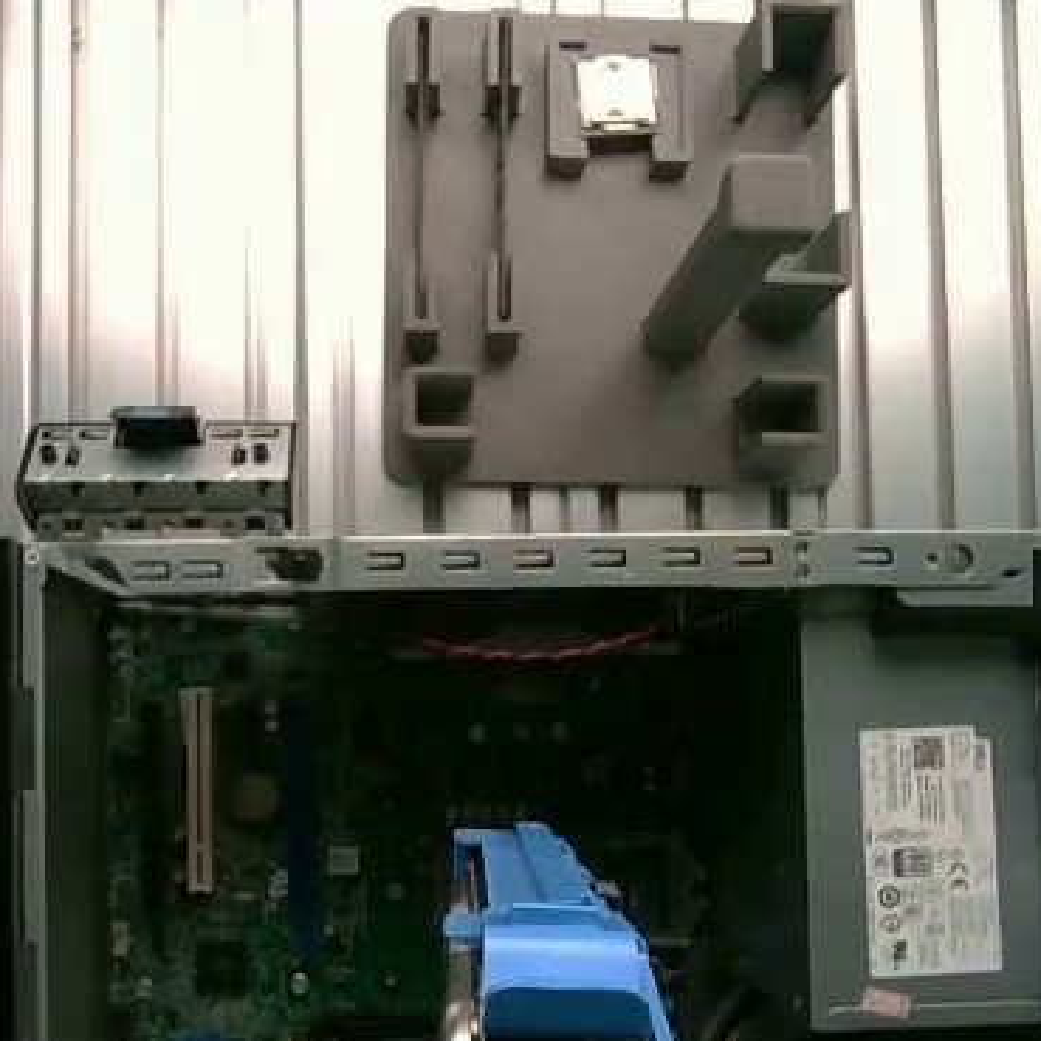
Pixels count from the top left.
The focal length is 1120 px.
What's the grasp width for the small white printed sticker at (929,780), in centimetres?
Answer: 4.2 centimetres.
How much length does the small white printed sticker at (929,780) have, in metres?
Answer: 0.077 metres.
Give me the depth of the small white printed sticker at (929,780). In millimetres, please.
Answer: 349 millimetres.
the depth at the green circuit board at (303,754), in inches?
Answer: 18.8 inches.
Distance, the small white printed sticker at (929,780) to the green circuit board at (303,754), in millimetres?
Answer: 250 millimetres.
